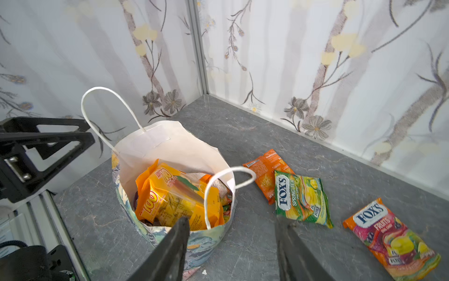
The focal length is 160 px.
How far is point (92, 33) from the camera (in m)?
0.47
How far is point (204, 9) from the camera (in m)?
0.65
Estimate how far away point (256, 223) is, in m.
0.43
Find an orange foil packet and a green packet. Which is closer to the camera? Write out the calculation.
Orange foil packet: at (267, 163), depth: about 52.5 cm
Green packet: at (301, 198), depth: about 44.0 cm
Compare the depths: 44.0 < 52.5
Answer: green packet
